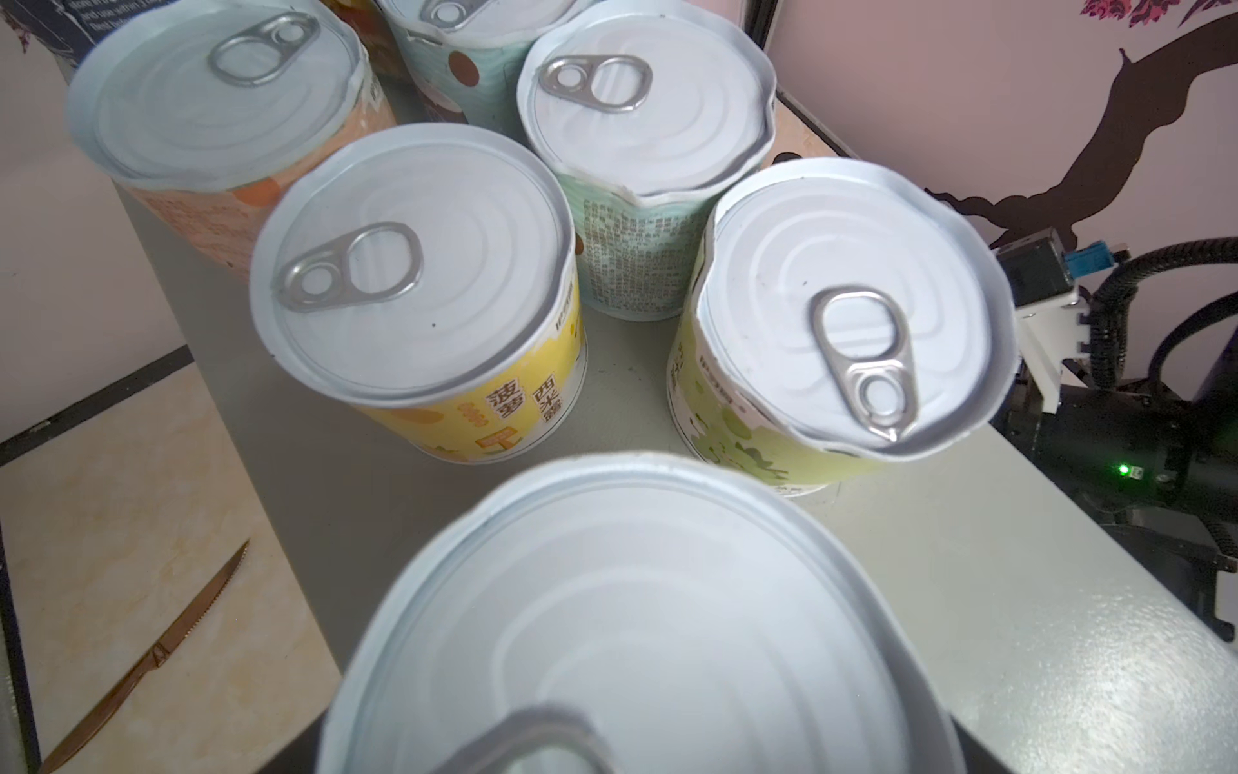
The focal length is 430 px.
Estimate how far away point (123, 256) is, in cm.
44.6
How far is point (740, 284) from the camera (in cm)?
10.3
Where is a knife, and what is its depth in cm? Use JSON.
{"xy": [152, 659], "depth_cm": 41.7}
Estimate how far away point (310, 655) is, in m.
0.422
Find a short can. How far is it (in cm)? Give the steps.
Location: (414, 297)
Endpoints: (364, 411), (515, 142)
Size in the image = sqrt((515 - 364)**2 + (411 - 142)**2) = 308 px
Physical size ~ 7.4 cm
Depth = focal length * physical size / size in the image = 430 * 7.4 / 308 = 10.3 cm
